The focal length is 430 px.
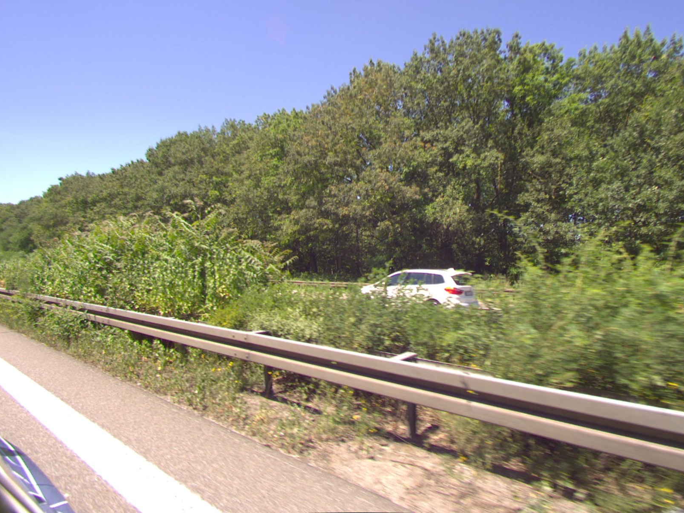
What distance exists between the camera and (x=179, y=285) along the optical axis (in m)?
6.18

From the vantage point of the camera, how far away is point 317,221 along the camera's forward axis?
33.7m

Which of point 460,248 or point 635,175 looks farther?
point 460,248

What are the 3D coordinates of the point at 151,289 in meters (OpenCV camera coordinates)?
(-3.10, 0.53, 7.11)

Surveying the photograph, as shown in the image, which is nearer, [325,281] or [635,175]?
[325,281]

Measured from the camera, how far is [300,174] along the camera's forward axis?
34854 millimetres

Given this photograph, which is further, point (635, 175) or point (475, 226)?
point (475, 226)

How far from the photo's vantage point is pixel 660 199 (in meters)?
20.8

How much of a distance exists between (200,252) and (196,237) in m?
0.25

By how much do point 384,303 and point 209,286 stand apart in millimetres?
2954

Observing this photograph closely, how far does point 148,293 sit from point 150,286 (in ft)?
2.30

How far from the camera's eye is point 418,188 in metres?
30.3

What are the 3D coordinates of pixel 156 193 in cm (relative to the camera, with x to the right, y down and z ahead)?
(-2321, -773, 5464)

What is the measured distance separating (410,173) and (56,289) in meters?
24.3

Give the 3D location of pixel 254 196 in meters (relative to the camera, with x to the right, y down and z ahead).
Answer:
(-8.70, -5.73, 42.76)

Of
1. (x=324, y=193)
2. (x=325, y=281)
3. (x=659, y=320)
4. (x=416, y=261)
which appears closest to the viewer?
(x=659, y=320)

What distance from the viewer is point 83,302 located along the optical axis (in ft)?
27.2

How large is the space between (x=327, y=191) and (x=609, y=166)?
20956 mm

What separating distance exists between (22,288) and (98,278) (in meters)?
4.87

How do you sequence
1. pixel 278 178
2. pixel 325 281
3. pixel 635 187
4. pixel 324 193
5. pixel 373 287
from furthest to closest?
pixel 278 178, pixel 324 193, pixel 635 187, pixel 325 281, pixel 373 287

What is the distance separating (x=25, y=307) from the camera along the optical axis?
10.3 m

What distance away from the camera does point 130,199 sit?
64077 mm

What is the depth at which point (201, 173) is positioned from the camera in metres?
53.4
